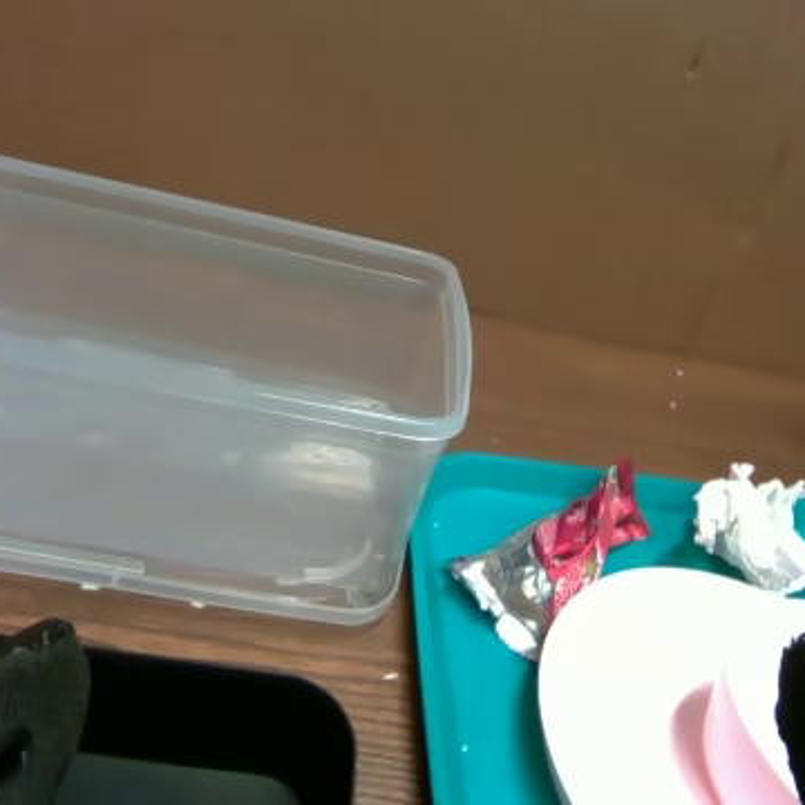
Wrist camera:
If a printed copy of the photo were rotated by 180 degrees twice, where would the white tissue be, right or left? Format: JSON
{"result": "right"}
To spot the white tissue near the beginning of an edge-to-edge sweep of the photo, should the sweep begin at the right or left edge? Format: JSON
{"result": "right"}
